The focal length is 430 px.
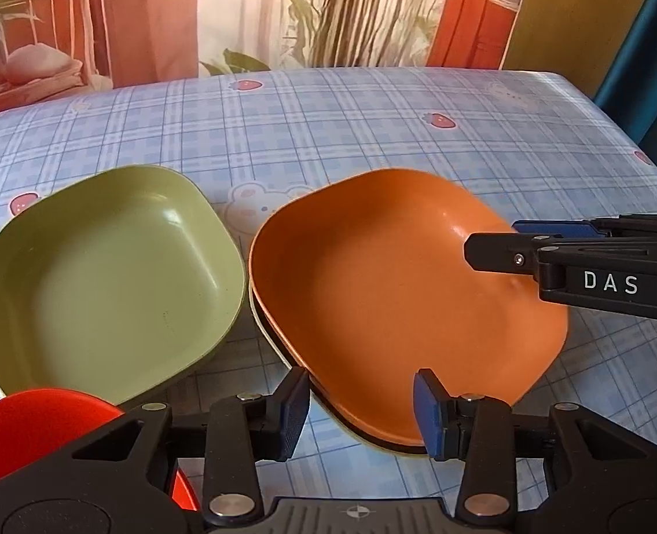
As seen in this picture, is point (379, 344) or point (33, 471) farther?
point (379, 344)

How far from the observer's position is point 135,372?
201 mm

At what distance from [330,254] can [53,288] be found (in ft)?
0.543

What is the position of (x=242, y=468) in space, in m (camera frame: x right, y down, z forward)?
(-0.016, 0.036, 0.070)

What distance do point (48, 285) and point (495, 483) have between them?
252 millimetres

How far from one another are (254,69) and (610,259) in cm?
47.0

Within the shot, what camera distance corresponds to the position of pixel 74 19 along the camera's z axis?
368 millimetres

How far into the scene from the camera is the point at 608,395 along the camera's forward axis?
21.9 cm

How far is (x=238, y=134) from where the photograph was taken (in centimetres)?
32.6

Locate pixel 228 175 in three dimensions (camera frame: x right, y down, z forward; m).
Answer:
(-0.071, -0.064, 0.297)

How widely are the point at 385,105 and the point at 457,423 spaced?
0.337 metres

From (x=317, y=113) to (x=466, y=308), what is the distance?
227mm

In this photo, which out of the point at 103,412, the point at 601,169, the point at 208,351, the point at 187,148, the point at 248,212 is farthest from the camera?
the point at 601,169

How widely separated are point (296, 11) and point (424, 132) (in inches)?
8.82

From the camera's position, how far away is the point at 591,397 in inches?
8.60

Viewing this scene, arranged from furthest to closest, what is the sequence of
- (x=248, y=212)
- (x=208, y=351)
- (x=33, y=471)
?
1. (x=248, y=212)
2. (x=208, y=351)
3. (x=33, y=471)

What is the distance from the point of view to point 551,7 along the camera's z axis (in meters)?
0.522

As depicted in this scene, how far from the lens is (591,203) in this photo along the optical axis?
331 millimetres

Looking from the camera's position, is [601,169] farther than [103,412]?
Yes

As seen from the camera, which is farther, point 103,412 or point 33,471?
point 103,412

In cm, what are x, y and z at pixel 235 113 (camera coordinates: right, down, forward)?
(-7.9, -12.9, 34.5)

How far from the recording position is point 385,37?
18.62 inches

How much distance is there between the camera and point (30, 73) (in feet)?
1.292
